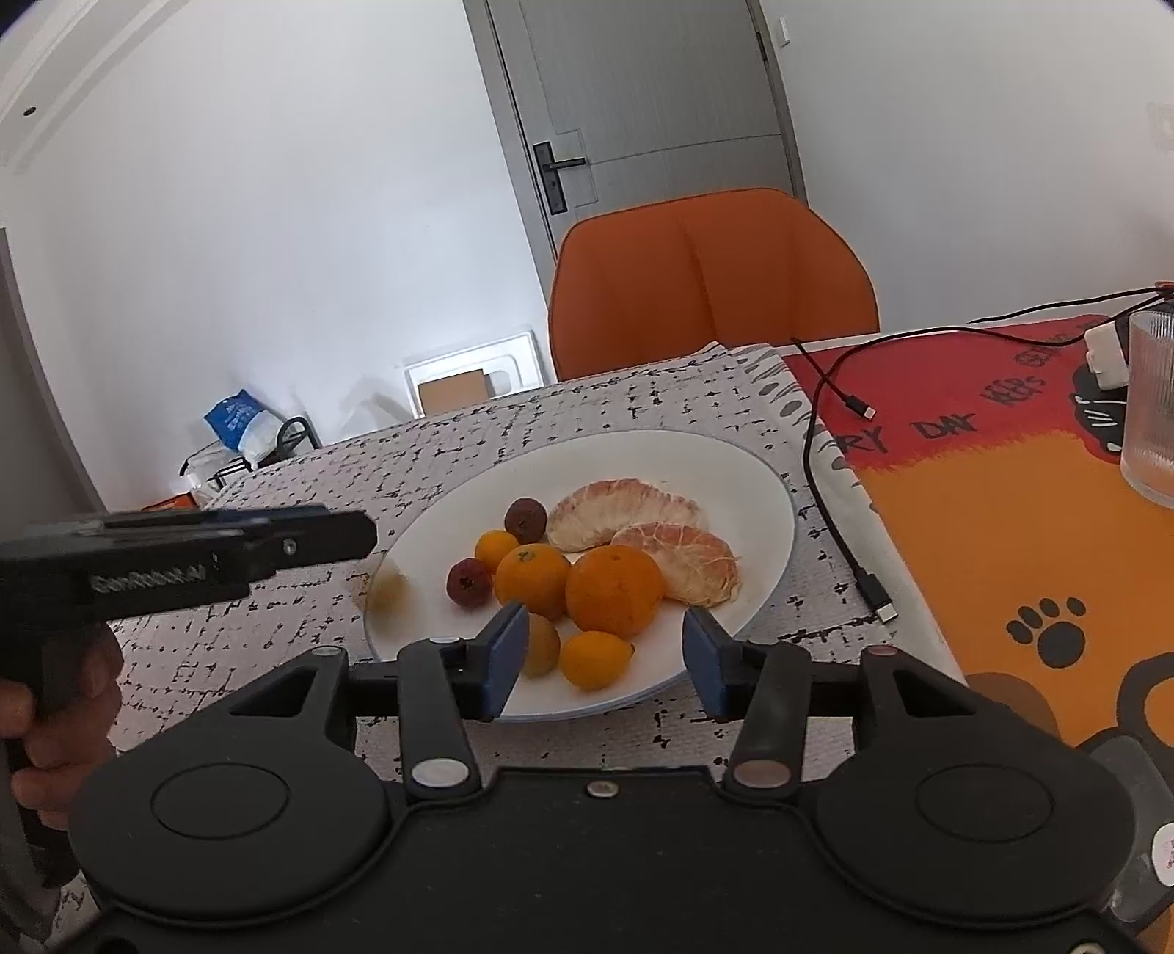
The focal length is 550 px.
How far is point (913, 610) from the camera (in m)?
0.19
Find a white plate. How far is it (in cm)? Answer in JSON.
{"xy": [743, 498], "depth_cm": 25.9}
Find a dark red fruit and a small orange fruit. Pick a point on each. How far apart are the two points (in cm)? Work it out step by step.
Dark red fruit: pixel (470, 581), depth ≈ 26.3 cm
Small orange fruit: pixel (593, 660), depth ≈ 19.9 cm
Gap in the image plane ≈ 6.4 cm
Depth gap = 26.3 − 19.9 = 6.4 cm
Distance = √(gap in the image plane² + depth gap²) = √(6.4² + 6.4²) = 9.1 cm
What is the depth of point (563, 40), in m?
1.23
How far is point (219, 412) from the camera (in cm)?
161.5
